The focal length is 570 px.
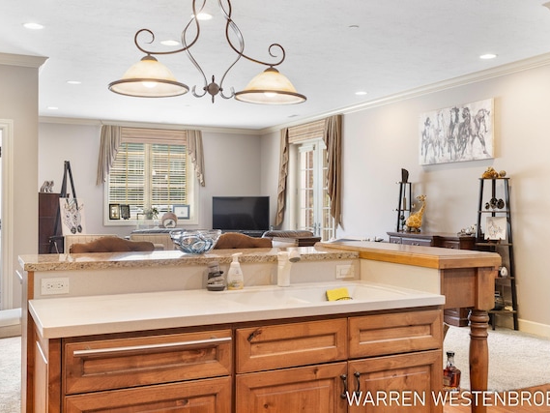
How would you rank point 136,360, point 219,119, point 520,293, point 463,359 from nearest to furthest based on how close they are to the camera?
point 136,360 < point 463,359 < point 520,293 < point 219,119

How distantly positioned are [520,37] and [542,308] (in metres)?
2.52

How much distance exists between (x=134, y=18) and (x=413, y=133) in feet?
12.7

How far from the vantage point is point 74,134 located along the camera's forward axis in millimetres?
9508

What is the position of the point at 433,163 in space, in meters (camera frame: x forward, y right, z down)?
(6.61, 1.82, -0.49)

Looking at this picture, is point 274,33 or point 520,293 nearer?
point 274,33

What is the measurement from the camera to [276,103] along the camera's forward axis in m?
3.20

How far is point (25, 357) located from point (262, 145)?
857 cm

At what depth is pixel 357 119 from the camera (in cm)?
803

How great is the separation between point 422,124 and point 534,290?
229cm

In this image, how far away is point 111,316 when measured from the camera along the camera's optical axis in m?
2.01

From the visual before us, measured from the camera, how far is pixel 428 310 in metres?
2.50

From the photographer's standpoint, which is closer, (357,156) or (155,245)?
(155,245)

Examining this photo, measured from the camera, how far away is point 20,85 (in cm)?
550

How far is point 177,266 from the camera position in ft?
8.68

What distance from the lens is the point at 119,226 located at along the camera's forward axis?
32.4 feet

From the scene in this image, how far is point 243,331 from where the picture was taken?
2112 millimetres

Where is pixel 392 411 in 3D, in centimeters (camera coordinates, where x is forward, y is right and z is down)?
(239, 49, 85)

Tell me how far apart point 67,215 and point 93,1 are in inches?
170

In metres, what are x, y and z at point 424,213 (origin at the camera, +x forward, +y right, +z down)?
(6.81, 1.77, 0.08)

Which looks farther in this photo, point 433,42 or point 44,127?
point 44,127

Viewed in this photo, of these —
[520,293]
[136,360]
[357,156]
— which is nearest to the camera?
[136,360]

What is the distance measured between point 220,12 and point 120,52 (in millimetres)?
1509
